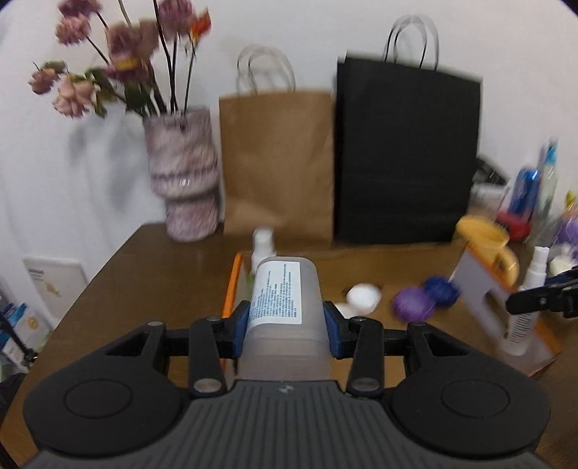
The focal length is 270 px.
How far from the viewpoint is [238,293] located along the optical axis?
0.277 meters

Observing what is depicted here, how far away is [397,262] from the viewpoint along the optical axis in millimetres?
345

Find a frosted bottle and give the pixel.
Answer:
(284,310)

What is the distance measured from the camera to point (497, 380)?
1.92 inches

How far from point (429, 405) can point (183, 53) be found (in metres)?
0.599

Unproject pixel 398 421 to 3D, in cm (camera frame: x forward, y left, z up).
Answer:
(4.5, -2.4, -3.9)

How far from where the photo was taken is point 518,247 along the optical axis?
0.448 meters

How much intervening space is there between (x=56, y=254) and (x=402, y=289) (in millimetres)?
1022

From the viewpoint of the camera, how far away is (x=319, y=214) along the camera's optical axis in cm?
47.8

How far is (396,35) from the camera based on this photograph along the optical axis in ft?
1.126

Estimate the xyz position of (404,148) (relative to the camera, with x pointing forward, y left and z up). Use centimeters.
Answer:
(39.3, -18.9, 15.1)

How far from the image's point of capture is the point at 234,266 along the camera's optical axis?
303mm

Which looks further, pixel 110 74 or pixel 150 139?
pixel 150 139

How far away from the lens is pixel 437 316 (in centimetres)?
31.0

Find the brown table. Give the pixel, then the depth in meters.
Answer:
(144,274), 0.406 meters

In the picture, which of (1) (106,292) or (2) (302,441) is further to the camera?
(1) (106,292)

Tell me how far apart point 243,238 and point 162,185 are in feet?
0.590

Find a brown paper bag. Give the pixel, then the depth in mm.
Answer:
(276, 162), 460 mm

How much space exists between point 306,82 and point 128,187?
0.468 meters

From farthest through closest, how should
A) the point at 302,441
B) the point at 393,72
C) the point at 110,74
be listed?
the point at 393,72 > the point at 110,74 > the point at 302,441

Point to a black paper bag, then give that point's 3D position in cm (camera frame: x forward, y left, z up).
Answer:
(406, 152), at (39.5, -19.4, 14.5)
